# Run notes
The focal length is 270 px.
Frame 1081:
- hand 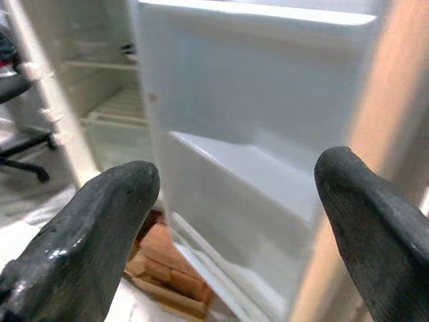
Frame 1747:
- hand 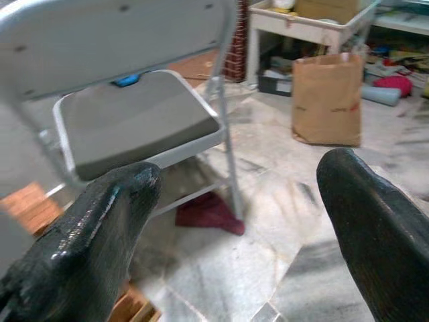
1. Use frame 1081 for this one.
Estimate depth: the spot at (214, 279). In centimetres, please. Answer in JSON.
{"answer_cm": 59.5}
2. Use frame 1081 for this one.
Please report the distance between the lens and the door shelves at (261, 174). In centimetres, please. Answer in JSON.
{"answer_cm": 38.3}
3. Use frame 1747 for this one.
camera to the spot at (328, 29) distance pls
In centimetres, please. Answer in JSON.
{"answer_cm": 116.4}
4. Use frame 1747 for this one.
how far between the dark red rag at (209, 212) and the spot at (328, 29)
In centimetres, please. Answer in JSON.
{"answer_cm": 92.9}
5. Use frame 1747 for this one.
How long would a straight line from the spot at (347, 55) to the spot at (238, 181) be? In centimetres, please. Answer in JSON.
{"answer_cm": 70.2}
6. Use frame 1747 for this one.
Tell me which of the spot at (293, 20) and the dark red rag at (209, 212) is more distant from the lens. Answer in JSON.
{"answer": "spot at (293, 20)"}
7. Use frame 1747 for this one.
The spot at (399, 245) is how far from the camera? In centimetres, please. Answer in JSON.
{"answer_cm": 6.0}
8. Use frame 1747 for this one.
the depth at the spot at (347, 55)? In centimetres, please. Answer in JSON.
{"answer_cm": 113.3}
